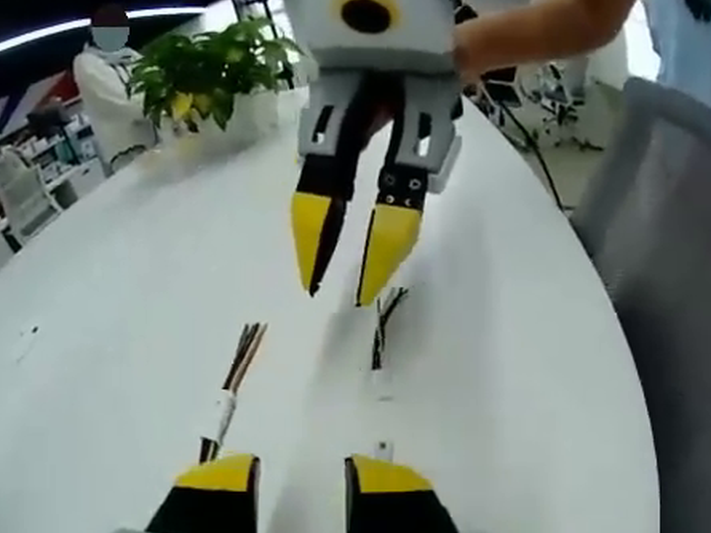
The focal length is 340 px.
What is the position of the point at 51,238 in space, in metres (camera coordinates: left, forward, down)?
(0.709, 0.559, -0.090)

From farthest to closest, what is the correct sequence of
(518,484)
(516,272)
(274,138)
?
(274,138), (516,272), (518,484)

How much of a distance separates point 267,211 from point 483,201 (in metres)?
0.245

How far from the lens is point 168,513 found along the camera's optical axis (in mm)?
56

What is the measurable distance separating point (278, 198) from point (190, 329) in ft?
0.726

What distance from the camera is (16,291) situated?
1.256 feet

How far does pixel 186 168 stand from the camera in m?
0.648

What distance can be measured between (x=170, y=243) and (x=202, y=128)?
37.0 cm

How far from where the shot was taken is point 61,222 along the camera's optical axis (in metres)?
0.652

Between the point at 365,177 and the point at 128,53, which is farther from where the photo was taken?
the point at 128,53

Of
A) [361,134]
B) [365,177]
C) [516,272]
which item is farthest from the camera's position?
[365,177]

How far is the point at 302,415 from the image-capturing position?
171 millimetres

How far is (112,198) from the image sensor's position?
2.130 ft

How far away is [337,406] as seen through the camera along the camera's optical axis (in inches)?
6.84

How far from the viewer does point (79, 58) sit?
0.959 meters

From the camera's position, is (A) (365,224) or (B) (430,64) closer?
(B) (430,64)

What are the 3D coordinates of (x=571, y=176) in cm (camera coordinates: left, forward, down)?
(-168.7, 216.2, -72.7)

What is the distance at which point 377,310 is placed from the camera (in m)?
0.231

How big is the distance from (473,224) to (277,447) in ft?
0.824

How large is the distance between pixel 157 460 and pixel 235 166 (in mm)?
532

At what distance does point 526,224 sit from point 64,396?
17.55 inches

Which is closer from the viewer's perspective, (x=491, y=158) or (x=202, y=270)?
(x=202, y=270)

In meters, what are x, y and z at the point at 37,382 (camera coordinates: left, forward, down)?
(0.304, 0.202, 0.105)
